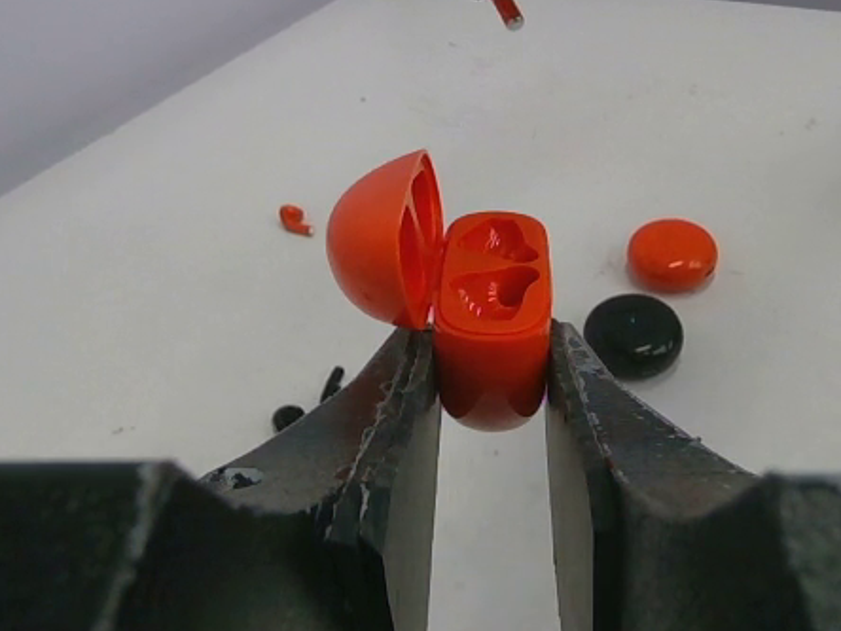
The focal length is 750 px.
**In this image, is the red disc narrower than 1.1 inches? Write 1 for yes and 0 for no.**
0

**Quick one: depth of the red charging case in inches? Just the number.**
5.3

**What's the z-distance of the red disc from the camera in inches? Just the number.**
16.0

